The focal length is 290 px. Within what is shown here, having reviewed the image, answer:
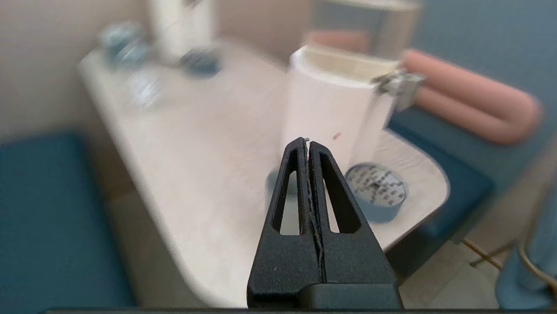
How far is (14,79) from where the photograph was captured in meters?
1.061

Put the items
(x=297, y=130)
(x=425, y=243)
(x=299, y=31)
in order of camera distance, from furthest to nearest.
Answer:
1. (x=299, y=31)
2. (x=425, y=243)
3. (x=297, y=130)

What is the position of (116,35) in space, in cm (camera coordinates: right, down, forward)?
(-60.8, -45.6, 106.4)

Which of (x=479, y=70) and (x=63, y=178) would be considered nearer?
(x=63, y=178)

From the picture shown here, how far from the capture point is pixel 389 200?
55.0cm

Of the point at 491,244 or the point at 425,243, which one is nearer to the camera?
the point at 425,243

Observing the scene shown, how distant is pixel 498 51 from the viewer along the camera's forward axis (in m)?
1.092

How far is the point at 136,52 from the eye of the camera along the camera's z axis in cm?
88.9

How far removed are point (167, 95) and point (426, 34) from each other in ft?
3.740

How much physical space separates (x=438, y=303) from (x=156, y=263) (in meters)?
1.245

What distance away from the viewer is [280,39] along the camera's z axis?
1659 millimetres

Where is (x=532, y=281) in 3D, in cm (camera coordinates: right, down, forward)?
(68.7, 33.6, 75.5)

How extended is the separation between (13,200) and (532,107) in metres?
1.789

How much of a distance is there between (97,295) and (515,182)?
1.540m

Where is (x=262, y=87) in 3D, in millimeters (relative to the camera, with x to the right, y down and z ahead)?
(-57, -245, 1011)

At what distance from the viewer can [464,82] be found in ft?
3.869

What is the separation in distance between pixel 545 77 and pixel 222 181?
1.201 meters

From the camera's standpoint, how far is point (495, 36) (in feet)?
3.560

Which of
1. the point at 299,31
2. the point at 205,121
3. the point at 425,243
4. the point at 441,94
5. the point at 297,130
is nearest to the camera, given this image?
the point at 297,130

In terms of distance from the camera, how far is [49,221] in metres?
0.804

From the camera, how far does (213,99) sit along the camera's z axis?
35.68 inches

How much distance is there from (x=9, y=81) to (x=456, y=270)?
2.083m

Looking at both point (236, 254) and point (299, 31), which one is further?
point (299, 31)
